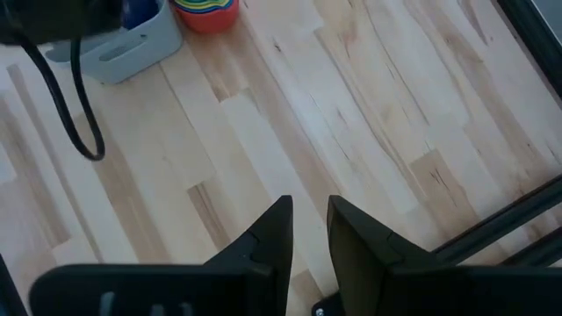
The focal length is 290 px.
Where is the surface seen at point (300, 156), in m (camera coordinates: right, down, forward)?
(0.020, -0.004, 0.363)

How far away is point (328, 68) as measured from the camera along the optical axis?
37.7 cm

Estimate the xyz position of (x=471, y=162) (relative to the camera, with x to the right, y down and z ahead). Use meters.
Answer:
(0.240, 0.003, 0.365)

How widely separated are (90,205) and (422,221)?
1.348ft

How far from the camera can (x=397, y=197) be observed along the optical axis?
0.36 meters

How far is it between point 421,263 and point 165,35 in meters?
0.36

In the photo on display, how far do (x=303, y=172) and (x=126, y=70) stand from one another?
251 millimetres

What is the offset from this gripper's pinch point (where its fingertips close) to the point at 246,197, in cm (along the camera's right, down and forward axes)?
(-5.8, 2.8, 24.7)

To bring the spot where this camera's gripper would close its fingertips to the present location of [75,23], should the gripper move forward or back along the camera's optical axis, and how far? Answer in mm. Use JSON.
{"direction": "forward", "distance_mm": 73}

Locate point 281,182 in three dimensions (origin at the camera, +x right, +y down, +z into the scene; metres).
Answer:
(-0.004, 0.027, 0.359)

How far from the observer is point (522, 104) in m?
0.37

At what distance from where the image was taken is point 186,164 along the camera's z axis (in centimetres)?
36.0

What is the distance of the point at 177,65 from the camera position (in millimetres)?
373

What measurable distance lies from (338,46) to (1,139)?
0.45 metres

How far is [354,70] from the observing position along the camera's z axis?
0.38 m

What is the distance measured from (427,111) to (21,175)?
519 millimetres

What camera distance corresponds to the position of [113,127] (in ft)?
1.19

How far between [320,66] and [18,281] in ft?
1.49

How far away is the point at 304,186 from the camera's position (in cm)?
35.9

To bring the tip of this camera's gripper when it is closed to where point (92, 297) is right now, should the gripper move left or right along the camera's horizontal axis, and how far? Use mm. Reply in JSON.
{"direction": "left", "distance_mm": 34}

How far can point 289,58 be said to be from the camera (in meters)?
0.38

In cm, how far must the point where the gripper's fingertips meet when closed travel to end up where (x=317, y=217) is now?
25.3
